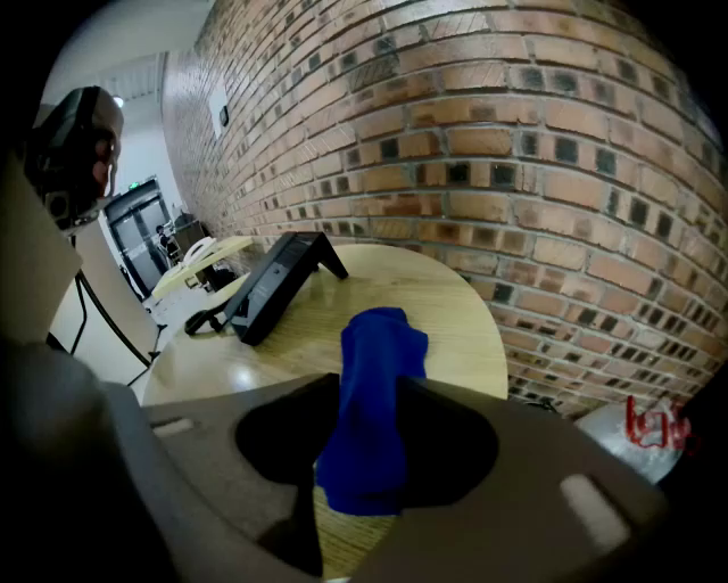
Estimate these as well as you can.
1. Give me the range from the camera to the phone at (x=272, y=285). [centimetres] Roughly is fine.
23
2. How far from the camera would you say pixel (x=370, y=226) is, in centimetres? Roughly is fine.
45
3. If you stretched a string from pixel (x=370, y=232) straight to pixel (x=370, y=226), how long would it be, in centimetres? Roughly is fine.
2
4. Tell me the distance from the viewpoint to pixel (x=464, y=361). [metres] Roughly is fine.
0.15
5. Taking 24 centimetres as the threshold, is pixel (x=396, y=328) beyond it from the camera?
no
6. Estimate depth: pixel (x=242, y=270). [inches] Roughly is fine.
63
